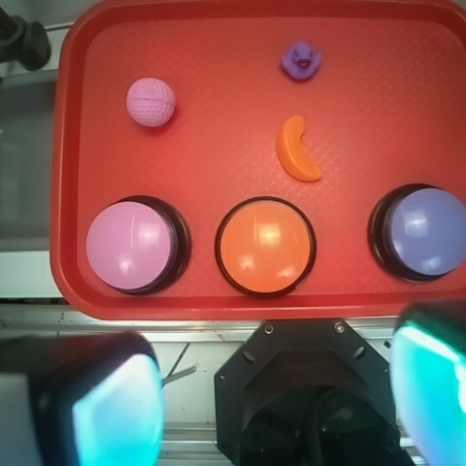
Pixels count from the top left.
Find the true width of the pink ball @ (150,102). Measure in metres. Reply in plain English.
From the image, the width of the pink ball @ (150,102) is estimated at 0.039 m.
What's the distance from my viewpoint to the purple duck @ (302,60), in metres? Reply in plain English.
From the viewpoint of this photo, the purple duck @ (302,60) is 0.275 m away.
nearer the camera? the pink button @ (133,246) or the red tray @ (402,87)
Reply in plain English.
Out of the pink button @ (133,246) and the red tray @ (402,87), closest to the camera is the pink button.
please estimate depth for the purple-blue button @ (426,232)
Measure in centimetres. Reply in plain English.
The estimated depth of the purple-blue button @ (426,232) from the camera is 25.5 cm.
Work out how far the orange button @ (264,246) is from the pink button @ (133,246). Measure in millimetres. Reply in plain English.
The distance of the orange button @ (264,246) from the pink button @ (133,246) is about 103 mm.
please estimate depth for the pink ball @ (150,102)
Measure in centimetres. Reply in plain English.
Seen from the camera, the pink ball @ (150,102) lies at a depth of 25.9 cm.
